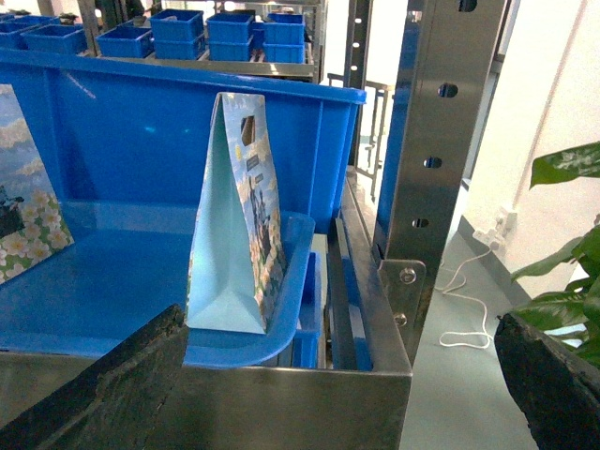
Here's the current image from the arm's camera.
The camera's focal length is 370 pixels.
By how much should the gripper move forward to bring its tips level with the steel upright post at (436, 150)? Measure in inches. 7 inches.
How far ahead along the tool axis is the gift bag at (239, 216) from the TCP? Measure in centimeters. 13 centimeters.
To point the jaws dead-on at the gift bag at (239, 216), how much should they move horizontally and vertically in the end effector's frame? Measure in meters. 0.05 meters to the left, 0.04 meters down.
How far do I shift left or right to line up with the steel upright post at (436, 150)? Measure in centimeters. 8 centimeters to the right.
